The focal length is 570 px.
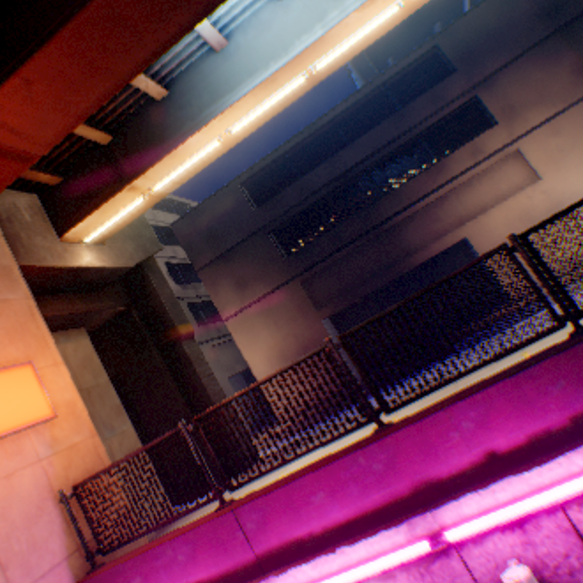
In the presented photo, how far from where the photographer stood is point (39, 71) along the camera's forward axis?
7.69 metres

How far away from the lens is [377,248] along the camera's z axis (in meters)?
28.0

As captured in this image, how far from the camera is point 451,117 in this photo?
27746 mm

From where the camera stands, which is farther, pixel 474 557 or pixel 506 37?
pixel 506 37

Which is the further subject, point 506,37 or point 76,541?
point 506,37

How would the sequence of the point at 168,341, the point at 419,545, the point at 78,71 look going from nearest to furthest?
the point at 419,545 → the point at 78,71 → the point at 168,341

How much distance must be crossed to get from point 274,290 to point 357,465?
2179 centimetres

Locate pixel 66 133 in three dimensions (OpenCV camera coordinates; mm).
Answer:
(-4090, -2884, 9535)

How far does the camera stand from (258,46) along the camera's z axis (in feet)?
40.0

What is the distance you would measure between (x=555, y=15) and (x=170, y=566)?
87.9 feet

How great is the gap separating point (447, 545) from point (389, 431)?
4.36 ft

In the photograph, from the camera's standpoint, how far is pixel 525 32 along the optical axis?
25921mm

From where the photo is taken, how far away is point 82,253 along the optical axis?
1419 centimetres

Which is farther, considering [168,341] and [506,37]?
[506,37]

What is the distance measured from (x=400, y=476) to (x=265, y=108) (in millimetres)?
9102

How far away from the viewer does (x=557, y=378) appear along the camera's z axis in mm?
6776

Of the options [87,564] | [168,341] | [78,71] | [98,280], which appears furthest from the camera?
[168,341]

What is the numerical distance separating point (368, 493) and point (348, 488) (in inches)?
9.0

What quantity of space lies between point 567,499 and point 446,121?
2380cm

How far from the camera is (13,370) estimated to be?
921cm

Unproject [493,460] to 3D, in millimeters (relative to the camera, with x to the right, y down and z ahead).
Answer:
(2152, 1832, 6953)

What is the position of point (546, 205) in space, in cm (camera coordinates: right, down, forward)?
(1046, -377, 2605)

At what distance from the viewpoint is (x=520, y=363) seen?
23.4ft
